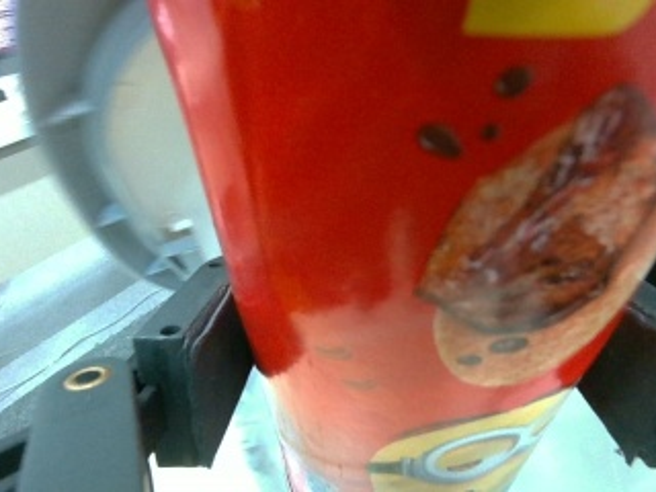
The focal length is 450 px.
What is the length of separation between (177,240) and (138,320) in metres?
1.60

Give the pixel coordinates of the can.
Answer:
(468, 228)

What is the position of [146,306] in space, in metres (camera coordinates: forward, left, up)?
(1.695, 0.659, -0.222)

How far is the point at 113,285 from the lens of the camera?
1832 millimetres

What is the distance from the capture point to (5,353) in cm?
163.8

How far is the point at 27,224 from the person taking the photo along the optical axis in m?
1.39

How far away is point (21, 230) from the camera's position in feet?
4.55

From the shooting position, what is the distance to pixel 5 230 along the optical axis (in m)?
1.36

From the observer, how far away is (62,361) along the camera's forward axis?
1.55m

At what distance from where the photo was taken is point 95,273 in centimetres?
192.3

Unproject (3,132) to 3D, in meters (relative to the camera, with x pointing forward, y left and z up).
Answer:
(1.285, 0.875, 0.308)

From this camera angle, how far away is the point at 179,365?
0.235 ft
